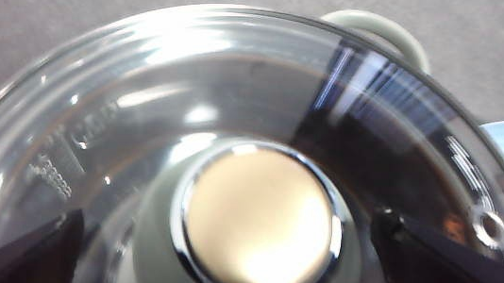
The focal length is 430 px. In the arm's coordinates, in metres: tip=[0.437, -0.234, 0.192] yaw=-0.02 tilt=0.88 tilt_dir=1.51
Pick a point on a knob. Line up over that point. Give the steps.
Knob: at (255, 239)
Going straight down, the gripper lands at: (229, 220)
Offset right in the image ≈ 0.006 m
Offset up in the image ≈ -0.011 m
Image right, in the arm's axes = (cos(yaw), sin(yaw)) = (cos(-0.02), sin(-0.02)) = (1.000, -0.020)
Image up, in the arm's axes = (-sin(yaw), cos(yaw)) = (0.020, 1.000)
Move = offset right · image right + offset up · image up = 0.006 · (1.000, -0.020) + (-0.011) · (0.020, 1.000) = (0.006, -0.011) m
New position = tip + move = (0.437, -0.234) + (0.006, -0.011) = (0.443, -0.245) m
Length of the move = √(0.006² + (-0.011)²) = 0.013 m
Lined up already (within 0.02 m)? 0.013 < 0.02, so yes
